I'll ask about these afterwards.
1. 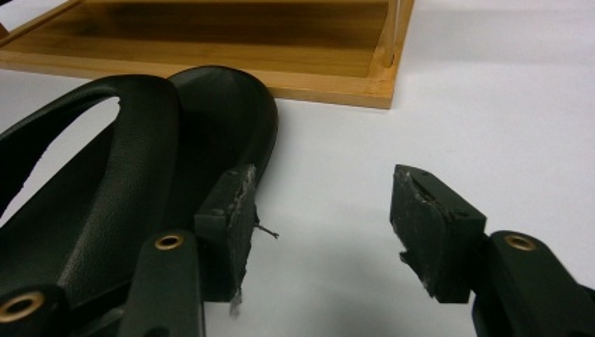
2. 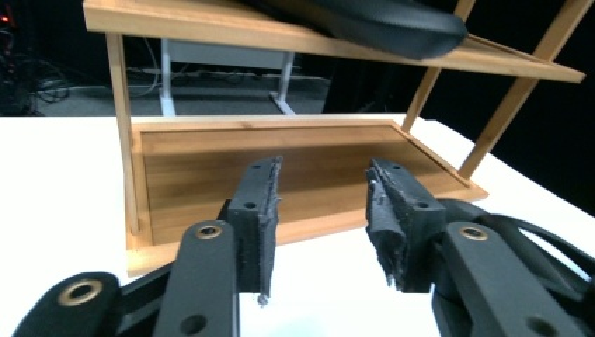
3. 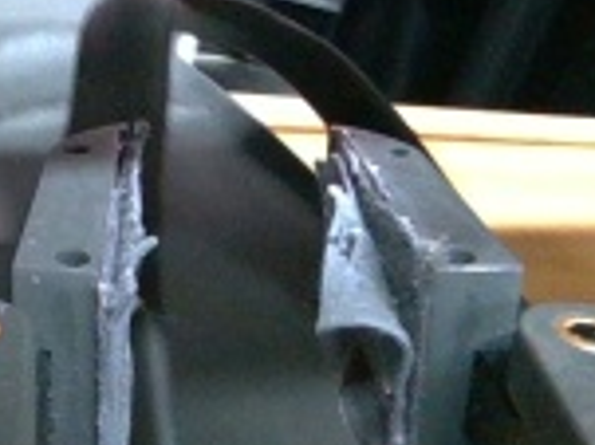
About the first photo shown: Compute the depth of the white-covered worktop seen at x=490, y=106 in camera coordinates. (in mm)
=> 191 mm
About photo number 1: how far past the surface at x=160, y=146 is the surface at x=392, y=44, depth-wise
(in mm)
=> 72 mm
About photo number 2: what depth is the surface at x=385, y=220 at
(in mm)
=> 85 mm
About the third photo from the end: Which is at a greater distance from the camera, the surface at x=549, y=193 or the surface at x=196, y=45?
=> the surface at x=196, y=45
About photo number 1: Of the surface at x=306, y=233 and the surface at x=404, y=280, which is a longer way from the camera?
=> the surface at x=306, y=233
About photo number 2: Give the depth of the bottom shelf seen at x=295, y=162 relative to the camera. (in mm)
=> 409 mm
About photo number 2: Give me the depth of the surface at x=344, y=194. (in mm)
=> 374 mm
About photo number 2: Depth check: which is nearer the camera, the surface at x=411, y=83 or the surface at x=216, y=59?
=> the surface at x=411, y=83
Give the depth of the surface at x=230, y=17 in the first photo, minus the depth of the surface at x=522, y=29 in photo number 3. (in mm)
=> -1187 mm
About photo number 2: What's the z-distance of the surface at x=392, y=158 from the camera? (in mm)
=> 479 mm
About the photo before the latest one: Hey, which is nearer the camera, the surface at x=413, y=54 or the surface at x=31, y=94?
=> the surface at x=413, y=54
